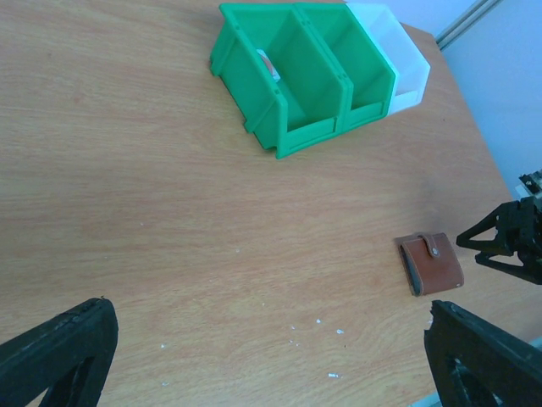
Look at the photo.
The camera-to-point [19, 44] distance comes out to 323mm.
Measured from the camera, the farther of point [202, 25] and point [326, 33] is point [326, 33].
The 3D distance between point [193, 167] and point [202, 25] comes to 226mm.
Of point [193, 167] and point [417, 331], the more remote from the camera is point [417, 331].
